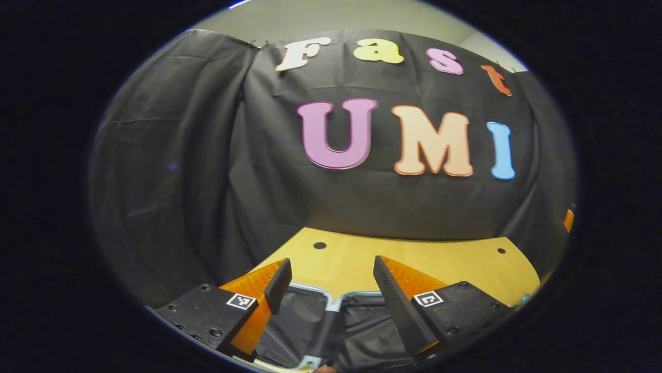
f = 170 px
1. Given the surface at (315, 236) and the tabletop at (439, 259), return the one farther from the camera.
surface at (315, 236)
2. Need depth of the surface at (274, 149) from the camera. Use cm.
72.2
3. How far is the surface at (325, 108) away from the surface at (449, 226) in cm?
76.5
